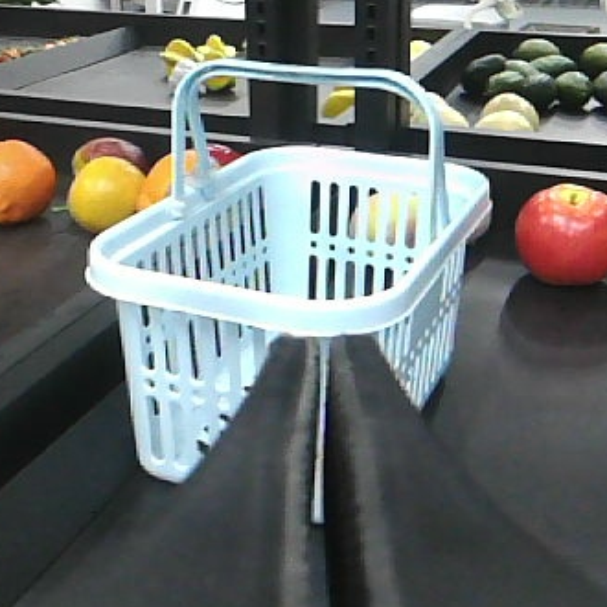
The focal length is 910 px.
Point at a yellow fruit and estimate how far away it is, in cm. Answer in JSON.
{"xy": [107, 186], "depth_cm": 93.5}
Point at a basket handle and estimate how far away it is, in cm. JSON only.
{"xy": [184, 120], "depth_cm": 60.9}
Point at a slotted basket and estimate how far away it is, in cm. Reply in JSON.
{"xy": [278, 241], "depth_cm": 74.6}
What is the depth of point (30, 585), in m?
0.497
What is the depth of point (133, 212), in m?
0.944
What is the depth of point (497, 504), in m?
0.549
